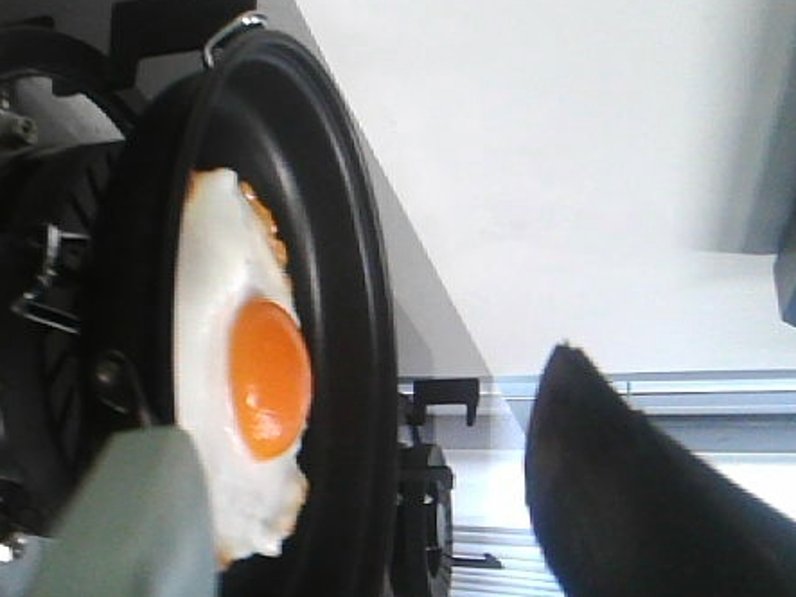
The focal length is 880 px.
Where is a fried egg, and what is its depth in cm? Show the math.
Location: (243, 383)
Edges: (235, 174), (249, 555)
Span in the image = √((249 - 235)² + (555 - 174)²) = 381 px
Actual span ≈ 9.6 cm
Depth = focal length · actual span / span in the image = 880 · 9.6 / 381 = 22.2 cm
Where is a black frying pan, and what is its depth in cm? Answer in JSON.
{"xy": [265, 115], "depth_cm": 25.1}
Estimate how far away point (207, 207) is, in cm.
20.5
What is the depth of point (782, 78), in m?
0.584
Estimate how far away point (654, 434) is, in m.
0.088
